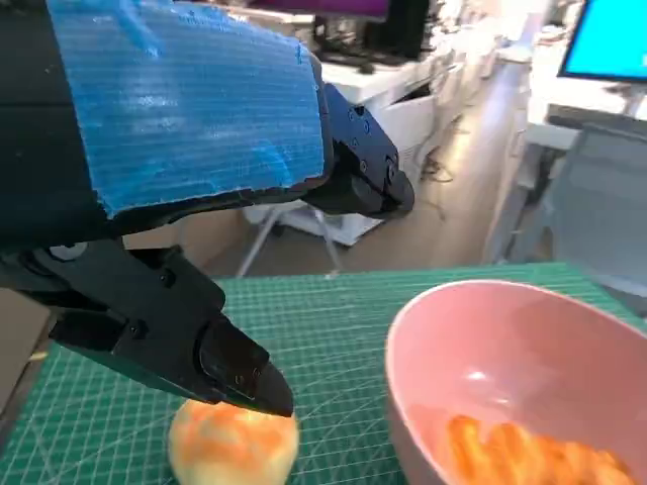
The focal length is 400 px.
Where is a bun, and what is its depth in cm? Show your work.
Location: (234, 445)
Edge pixels: (168, 442), (298, 442)
Span in the image = 298 - 168 = 130 px
Actual span ~ 7.5 cm
Depth = focal length * actual span / span in the image = 400 * 7.5 / 130 = 23.1 cm
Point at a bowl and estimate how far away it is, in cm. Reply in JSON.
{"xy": [505, 354], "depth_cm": 30.4}
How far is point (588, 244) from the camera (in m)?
0.99
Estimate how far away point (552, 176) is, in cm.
104.7
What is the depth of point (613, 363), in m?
0.27
